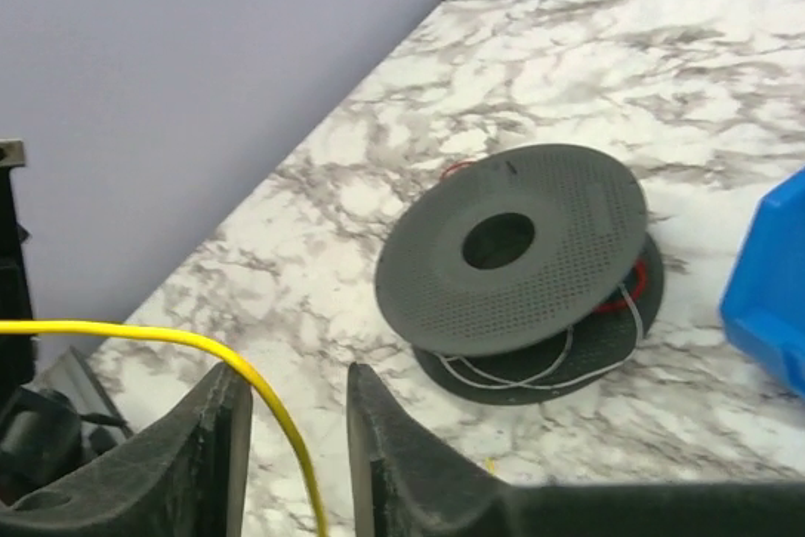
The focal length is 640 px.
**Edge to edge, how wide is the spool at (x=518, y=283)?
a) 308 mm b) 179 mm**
b

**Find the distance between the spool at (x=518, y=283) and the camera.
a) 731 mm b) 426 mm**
b

